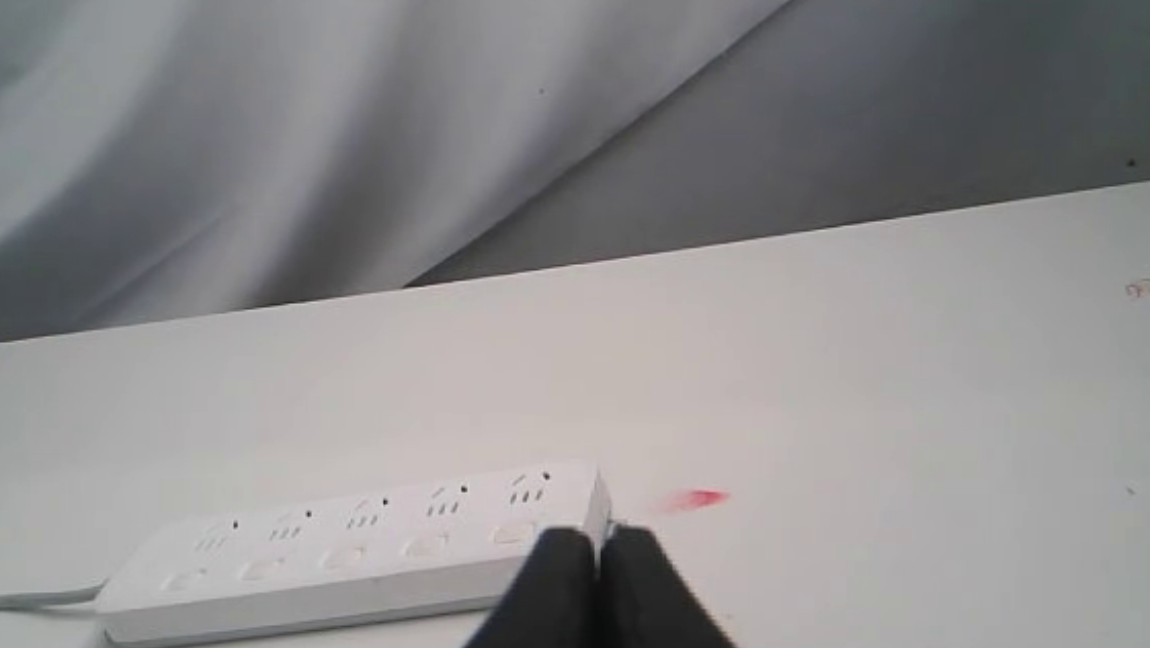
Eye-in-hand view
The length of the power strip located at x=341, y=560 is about 247 millimetres.
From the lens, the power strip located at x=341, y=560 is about 450 millimetres away.
